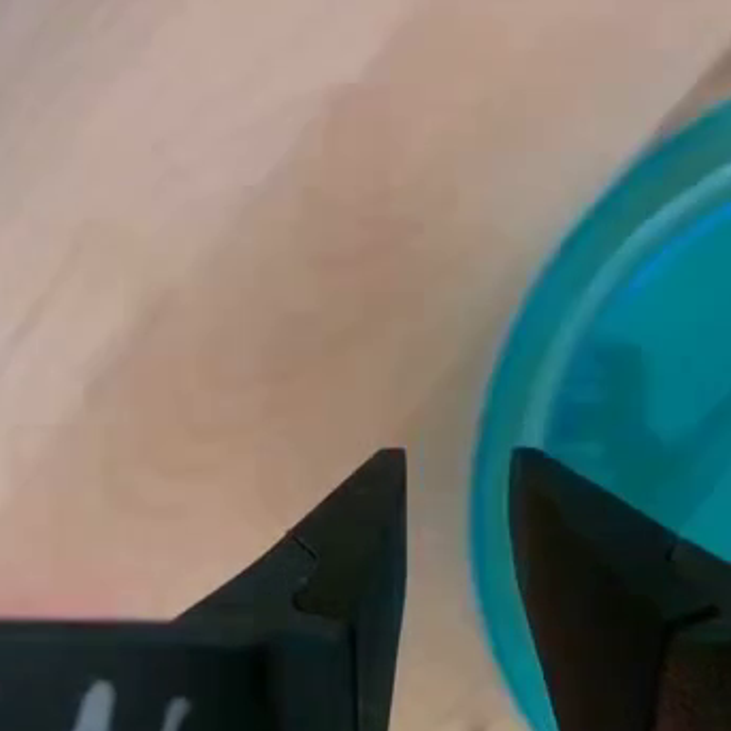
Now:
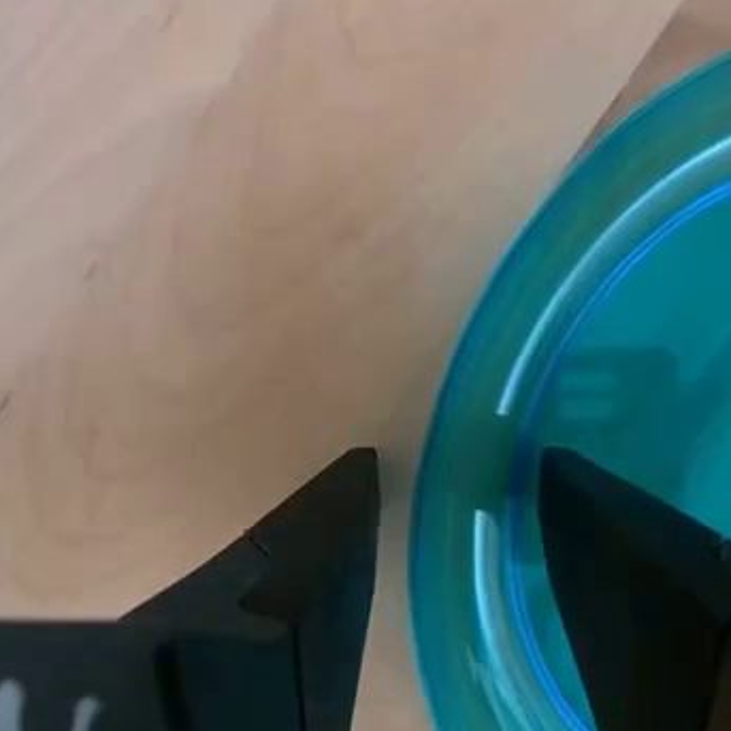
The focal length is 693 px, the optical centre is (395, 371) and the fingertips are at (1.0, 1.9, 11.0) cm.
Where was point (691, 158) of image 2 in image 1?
[719, 171]
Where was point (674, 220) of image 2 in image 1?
[697, 226]
